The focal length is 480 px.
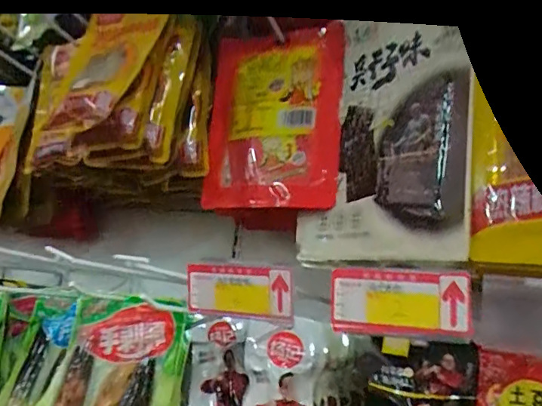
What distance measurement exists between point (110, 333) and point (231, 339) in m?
0.13

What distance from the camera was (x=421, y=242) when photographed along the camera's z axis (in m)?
0.41

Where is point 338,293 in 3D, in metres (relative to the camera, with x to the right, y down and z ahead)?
(0.046, 0.062, 0.331)

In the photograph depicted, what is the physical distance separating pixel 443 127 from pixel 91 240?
601 millimetres

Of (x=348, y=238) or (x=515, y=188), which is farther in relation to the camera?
(x=348, y=238)

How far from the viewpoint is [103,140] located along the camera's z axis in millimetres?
517

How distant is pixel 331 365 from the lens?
483 mm

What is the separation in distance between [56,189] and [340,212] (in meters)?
0.42

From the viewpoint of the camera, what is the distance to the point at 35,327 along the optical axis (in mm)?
668

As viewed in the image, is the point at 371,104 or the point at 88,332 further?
the point at 88,332

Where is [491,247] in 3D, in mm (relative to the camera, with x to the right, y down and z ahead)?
(171, 34, 373)

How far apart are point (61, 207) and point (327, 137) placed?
1.449 feet

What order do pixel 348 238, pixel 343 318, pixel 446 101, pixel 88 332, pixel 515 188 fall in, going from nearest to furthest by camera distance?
pixel 343 318 < pixel 515 188 < pixel 446 101 < pixel 348 238 < pixel 88 332

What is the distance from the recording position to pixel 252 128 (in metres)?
0.55

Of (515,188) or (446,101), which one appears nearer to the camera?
(515,188)

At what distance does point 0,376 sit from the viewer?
0.66m

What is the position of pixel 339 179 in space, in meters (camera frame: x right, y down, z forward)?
(0.071, -0.024, 0.504)

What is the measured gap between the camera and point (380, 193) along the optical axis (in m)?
0.46

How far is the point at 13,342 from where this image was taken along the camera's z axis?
66.6cm

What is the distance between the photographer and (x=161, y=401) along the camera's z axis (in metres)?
0.52

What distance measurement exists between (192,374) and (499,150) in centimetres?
38.8

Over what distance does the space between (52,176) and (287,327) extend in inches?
15.29

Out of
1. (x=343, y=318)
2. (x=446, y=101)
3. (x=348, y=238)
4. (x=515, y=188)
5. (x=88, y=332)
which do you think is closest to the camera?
(x=343, y=318)
